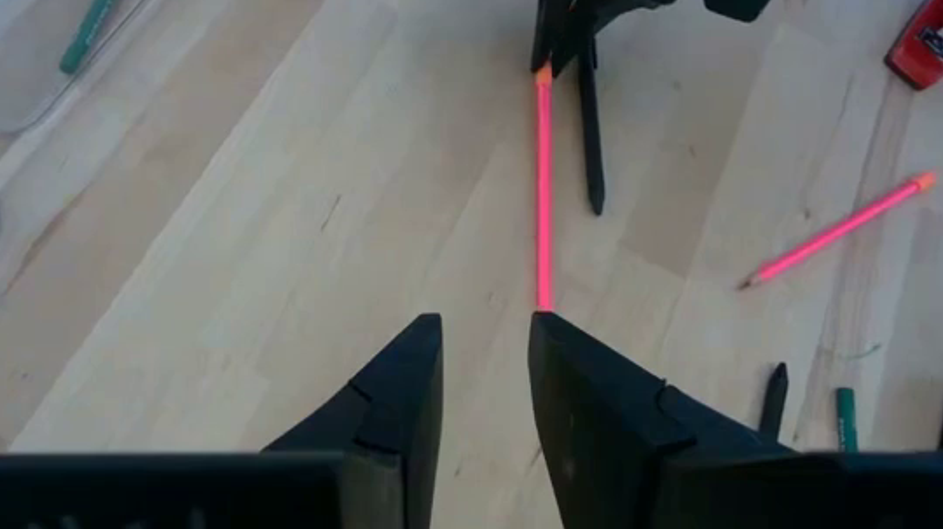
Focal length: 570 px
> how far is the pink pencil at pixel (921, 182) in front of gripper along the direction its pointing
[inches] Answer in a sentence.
In the gripper's forward direction, the gap from the tips to the pink pencil at pixel (921, 182) measures 11.5 in.
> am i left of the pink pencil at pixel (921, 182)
yes
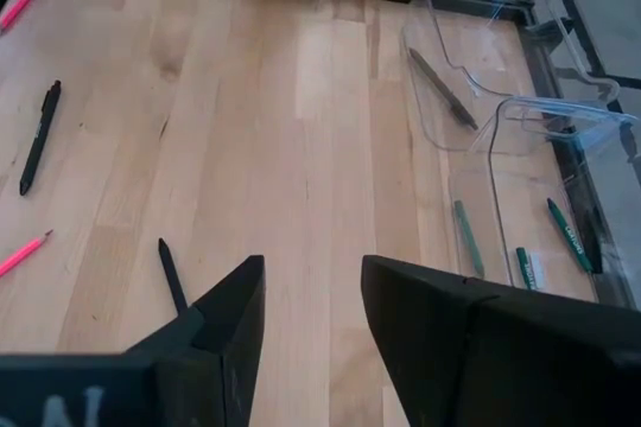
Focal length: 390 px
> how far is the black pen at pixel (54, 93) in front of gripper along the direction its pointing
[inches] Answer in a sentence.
In the gripper's forward direction, the gap from the tips to the black pen at pixel (54, 93) measures 13.9 in.
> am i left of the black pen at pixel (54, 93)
no
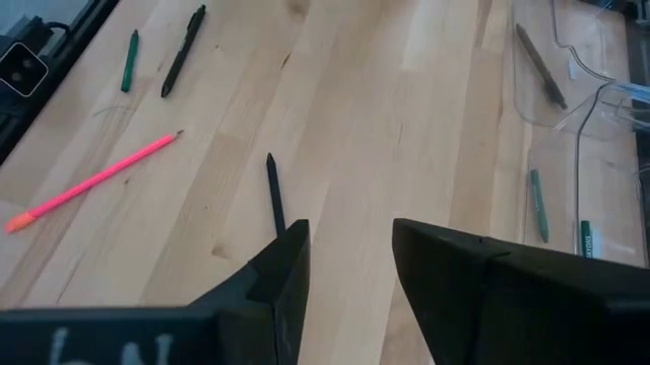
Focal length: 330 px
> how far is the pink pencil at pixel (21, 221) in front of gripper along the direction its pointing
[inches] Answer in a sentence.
In the gripper's forward direction, the gap from the tips to the pink pencil at pixel (21, 221) measures 7.3 in.
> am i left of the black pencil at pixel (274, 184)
no
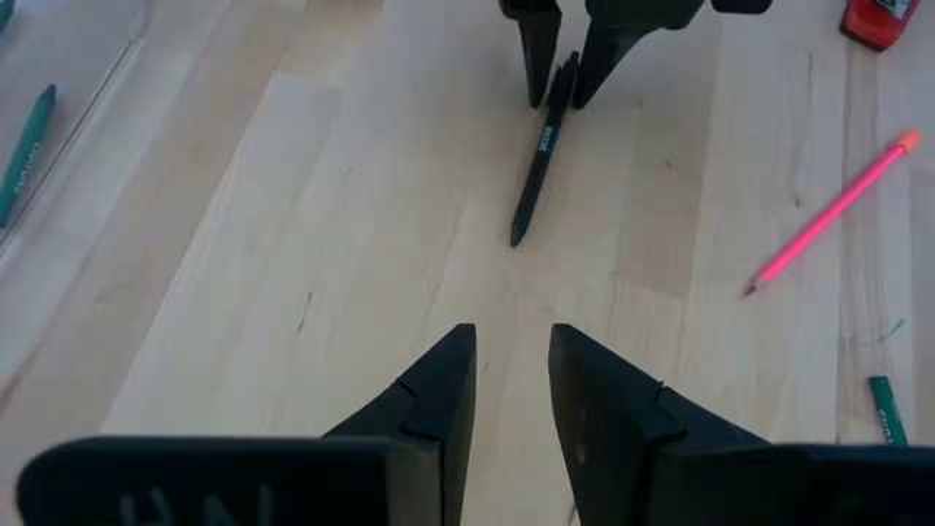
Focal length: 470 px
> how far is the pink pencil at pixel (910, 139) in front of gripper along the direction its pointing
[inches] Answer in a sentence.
In the gripper's forward direction, the gap from the tips to the pink pencil at pixel (910, 139) measures 9.3 in.
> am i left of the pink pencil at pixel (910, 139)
yes
